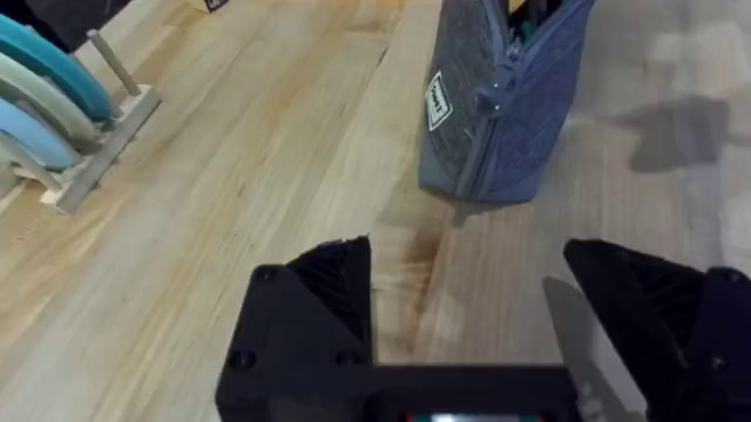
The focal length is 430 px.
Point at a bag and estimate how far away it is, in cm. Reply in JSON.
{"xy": [501, 87], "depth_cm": 21.1}
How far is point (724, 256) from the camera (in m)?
0.240
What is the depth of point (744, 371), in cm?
12.4
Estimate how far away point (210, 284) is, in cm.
26.5
